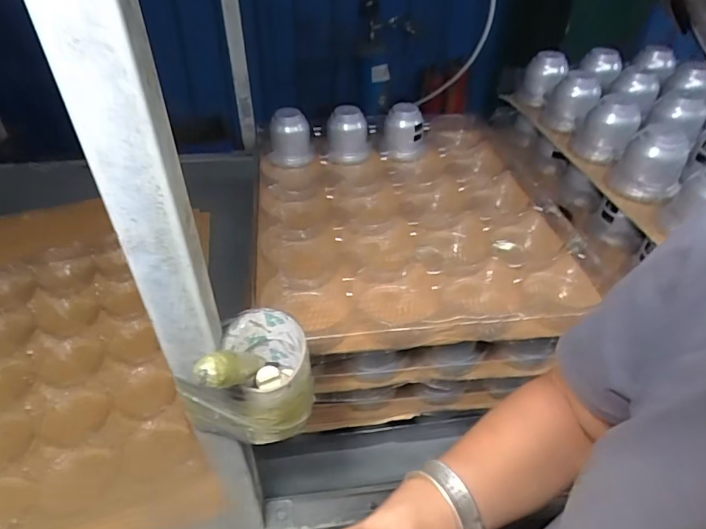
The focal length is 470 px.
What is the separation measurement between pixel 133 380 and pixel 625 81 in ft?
3.192

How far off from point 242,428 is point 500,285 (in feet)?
1.195

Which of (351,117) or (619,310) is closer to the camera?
(619,310)

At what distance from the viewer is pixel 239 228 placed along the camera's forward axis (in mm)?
1255

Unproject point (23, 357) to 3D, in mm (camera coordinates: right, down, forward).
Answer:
(-577, 163, 806)

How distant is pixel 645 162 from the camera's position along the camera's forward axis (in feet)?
2.096

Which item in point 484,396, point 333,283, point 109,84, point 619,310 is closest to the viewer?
point 109,84

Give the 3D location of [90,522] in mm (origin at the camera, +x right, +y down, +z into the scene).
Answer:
(-358, 351, 630)

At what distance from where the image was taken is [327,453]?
725 millimetres

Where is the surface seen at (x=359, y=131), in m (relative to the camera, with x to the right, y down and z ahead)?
(0.011, -0.243, 0.849)

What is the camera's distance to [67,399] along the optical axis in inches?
29.91

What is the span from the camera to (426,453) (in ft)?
2.399

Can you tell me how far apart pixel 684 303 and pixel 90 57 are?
1.109 feet

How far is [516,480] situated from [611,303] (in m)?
0.161

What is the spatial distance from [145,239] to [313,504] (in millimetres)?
516

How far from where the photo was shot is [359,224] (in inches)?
27.02

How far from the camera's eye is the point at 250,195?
4.221ft

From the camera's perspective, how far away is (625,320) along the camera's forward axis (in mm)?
313

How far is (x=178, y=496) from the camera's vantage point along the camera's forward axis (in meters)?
0.644

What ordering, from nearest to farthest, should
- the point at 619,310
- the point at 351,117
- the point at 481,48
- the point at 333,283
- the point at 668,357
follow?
the point at 668,357 < the point at 619,310 < the point at 333,283 < the point at 351,117 < the point at 481,48

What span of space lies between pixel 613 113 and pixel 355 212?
1.339 feet

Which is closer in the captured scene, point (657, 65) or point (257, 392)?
point (257, 392)
